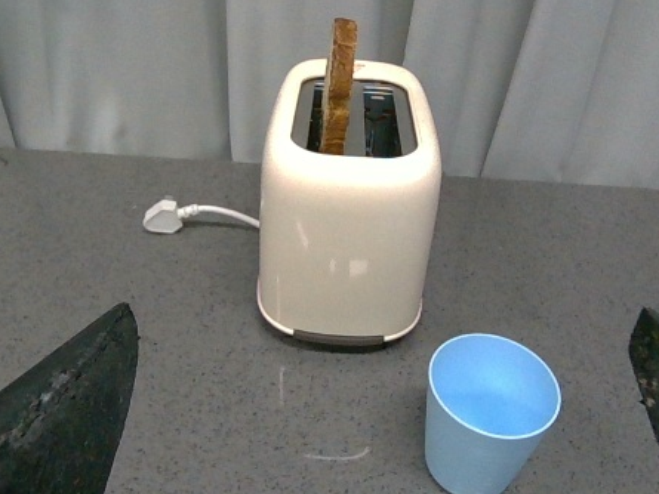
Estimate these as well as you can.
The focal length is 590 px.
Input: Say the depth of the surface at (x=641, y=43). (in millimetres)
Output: Somewhere near 616 millimetres.
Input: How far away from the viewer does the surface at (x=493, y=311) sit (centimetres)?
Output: 52.8 centimetres, roughly.
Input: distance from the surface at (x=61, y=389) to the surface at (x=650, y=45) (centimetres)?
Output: They're about 69.7 centimetres apart.
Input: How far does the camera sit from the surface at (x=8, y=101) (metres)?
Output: About 0.705 metres from the camera.
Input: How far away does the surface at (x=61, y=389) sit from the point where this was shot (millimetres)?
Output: Somewhere near 77 millimetres.
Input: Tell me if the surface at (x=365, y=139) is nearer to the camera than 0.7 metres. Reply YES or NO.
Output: YES
